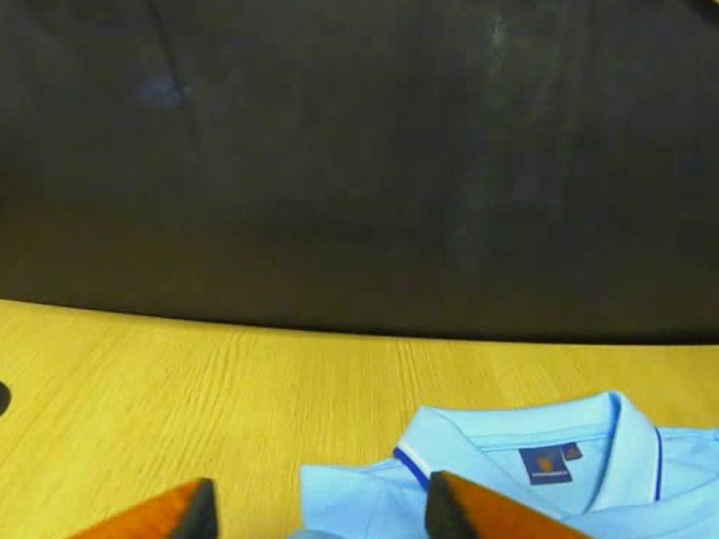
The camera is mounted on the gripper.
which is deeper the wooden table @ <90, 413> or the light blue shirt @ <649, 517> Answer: wooden table
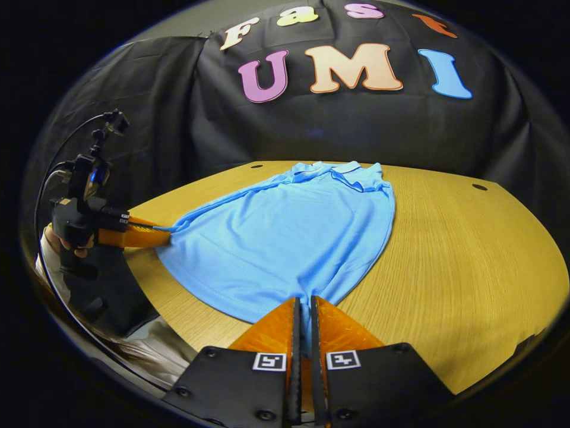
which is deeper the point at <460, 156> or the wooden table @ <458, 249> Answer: point at <460, 156>
